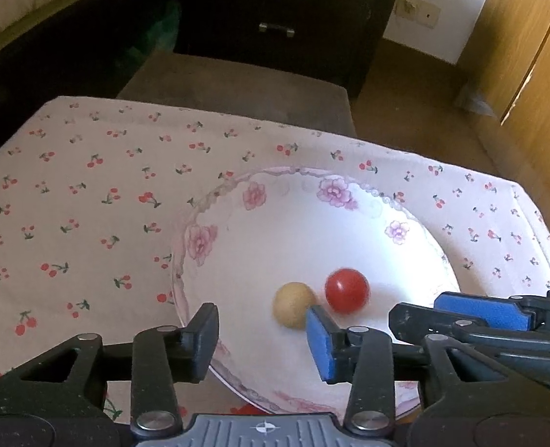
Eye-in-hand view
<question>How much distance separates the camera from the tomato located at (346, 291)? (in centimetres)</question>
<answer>21.3 cm, roughly.</answer>
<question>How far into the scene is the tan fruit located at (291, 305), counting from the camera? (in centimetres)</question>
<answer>I'd say 20.3 cm.</answer>
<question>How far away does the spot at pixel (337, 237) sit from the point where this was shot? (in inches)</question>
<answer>Somewhere near 10.4 in.</answer>
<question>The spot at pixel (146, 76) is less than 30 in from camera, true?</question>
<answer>Yep</answer>
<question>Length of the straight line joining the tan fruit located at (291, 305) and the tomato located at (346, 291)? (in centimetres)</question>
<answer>About 3.6 cm.</answer>
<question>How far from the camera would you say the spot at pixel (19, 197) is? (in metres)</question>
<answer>Somewhere near 0.231 m.</answer>
